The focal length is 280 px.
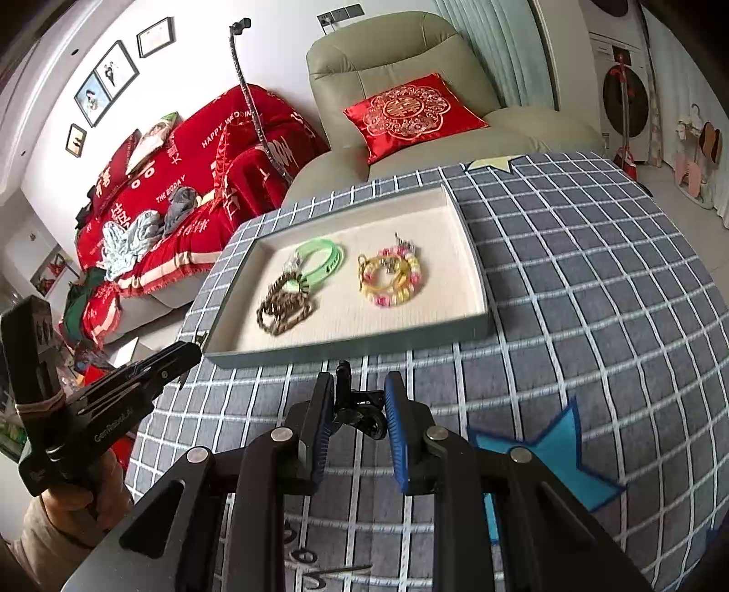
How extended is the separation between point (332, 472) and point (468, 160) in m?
0.699

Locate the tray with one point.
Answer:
(346, 351)

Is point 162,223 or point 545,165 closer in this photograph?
point 545,165

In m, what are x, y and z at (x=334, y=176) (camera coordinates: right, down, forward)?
(-0.063, -0.381, 0.725)

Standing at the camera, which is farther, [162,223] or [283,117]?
[162,223]

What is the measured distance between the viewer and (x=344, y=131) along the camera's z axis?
1.008 metres

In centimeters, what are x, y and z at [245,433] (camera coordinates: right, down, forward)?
(-10.7, 11.8, 23.7)

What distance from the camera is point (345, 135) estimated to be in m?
1.017

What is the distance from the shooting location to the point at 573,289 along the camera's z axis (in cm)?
20.0

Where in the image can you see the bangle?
(321,260)

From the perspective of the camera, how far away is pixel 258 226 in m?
0.522

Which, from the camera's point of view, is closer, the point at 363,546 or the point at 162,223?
the point at 363,546

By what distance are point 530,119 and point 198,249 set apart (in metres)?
1.343

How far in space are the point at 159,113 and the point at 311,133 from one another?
1198 mm

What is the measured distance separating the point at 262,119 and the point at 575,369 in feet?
4.972

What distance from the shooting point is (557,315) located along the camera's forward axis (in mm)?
194

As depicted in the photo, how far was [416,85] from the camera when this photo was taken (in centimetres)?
77.4

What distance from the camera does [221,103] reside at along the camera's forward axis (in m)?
1.107

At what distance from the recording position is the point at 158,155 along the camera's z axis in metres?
1.242

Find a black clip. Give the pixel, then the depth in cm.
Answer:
(360, 408), 11.5 cm
